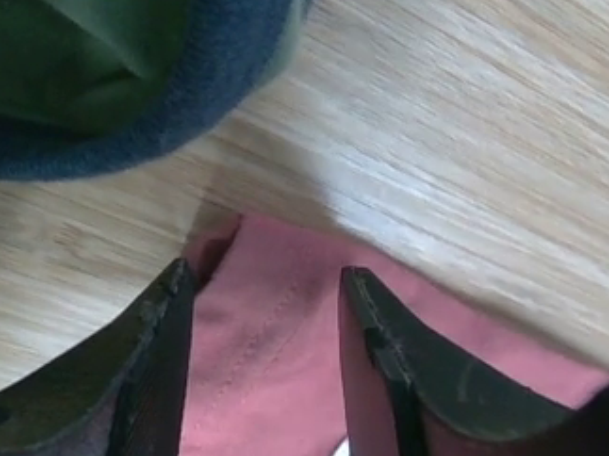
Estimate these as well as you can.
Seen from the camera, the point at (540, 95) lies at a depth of 15.2cm.
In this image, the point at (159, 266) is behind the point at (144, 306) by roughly 3.4cm.
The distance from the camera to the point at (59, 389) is 8.4cm.
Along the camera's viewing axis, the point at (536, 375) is 18.6cm out.
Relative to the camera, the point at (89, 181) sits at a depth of 13.9cm.
